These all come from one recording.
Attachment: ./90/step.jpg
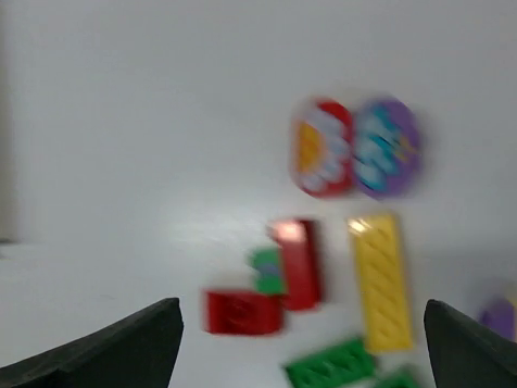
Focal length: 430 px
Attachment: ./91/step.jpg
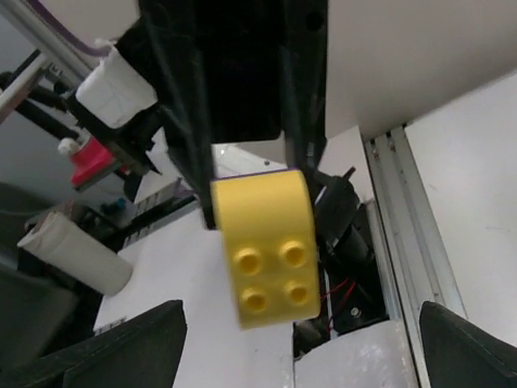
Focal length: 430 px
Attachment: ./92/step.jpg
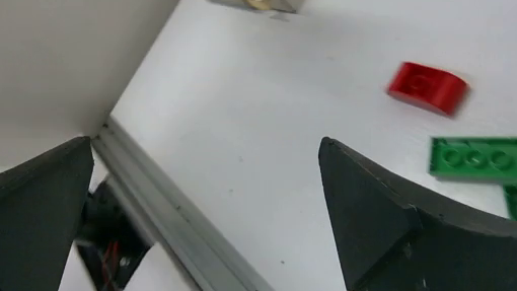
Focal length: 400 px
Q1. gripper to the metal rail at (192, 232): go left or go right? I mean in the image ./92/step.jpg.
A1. left

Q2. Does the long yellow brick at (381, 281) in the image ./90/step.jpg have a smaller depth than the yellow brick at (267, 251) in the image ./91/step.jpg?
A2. no

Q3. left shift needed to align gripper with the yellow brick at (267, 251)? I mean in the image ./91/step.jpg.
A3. yes

